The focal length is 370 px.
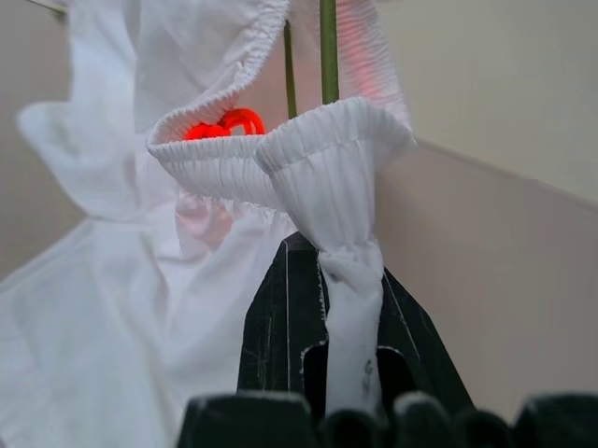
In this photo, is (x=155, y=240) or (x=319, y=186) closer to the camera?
(x=319, y=186)

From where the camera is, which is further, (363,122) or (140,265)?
(140,265)

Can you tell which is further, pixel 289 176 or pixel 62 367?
pixel 62 367

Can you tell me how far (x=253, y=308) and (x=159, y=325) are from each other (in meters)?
0.18

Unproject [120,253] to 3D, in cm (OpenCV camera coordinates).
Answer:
(-11.7, 2.0, 24.4)

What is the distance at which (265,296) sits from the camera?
0.06 metres

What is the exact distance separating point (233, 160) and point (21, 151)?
10.52 inches

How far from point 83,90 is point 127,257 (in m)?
0.16

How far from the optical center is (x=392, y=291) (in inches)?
2.58

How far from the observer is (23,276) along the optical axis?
0.767 feet

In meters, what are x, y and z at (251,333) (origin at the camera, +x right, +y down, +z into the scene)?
(-0.007, 0.018, 0.061)

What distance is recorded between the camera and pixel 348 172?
0.06 metres

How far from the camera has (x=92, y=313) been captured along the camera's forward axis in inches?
8.86

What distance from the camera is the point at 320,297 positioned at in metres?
0.06

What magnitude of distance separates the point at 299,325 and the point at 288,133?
0.03m

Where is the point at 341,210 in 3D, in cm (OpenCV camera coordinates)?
(0.8, -0.2, 6.5)

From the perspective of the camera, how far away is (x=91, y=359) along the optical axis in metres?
0.21

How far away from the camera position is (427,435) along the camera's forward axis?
5.1 centimetres

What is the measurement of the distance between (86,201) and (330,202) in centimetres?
24.8

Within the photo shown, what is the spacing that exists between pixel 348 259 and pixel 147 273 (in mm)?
203

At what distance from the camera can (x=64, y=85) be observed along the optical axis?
12.61 inches
